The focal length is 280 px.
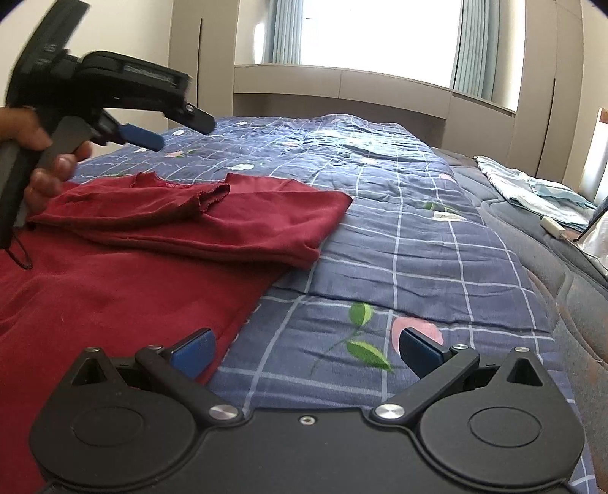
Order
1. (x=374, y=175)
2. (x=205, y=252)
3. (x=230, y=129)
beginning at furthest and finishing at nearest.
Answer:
(x=230, y=129) > (x=374, y=175) > (x=205, y=252)

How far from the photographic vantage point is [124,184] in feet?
1.22

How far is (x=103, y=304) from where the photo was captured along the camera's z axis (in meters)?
0.16

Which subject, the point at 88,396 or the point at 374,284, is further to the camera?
the point at 374,284

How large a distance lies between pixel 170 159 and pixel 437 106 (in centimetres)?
154.7

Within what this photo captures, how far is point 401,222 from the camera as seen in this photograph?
0.33 m

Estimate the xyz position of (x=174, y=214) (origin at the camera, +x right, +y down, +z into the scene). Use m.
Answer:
(-0.131, -0.047, 0.254)

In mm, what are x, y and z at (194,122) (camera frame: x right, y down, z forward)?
(-89, -110, 191)

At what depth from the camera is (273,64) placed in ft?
4.78

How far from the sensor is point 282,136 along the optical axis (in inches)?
31.77

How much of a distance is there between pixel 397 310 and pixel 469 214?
0.901ft

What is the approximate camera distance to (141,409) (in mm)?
50

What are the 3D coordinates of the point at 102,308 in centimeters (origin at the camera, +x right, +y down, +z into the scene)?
(-14.4, 3.3, 16.0)

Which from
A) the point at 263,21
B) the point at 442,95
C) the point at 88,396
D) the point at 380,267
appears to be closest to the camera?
the point at 88,396

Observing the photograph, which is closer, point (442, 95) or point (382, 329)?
point (382, 329)

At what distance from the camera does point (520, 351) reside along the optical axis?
7.4 cm

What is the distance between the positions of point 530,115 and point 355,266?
1935 mm

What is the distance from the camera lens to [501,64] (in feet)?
4.39

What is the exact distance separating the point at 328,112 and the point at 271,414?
193.1 centimetres

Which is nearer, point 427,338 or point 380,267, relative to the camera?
point 427,338

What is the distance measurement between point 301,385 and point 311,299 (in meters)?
0.07

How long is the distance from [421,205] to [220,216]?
27.8 cm

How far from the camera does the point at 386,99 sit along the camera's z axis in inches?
57.03
